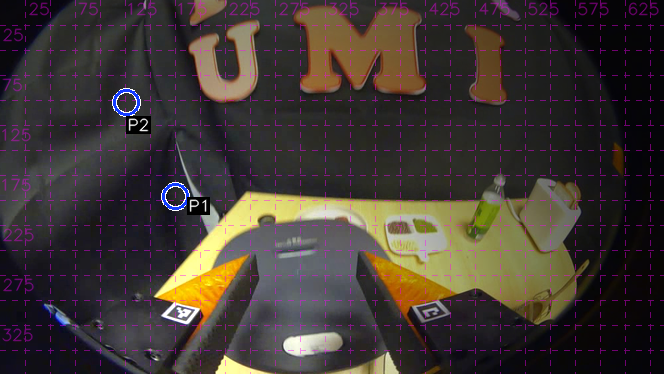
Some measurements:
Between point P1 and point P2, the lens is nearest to point P2.
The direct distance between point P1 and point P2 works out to 533mm.
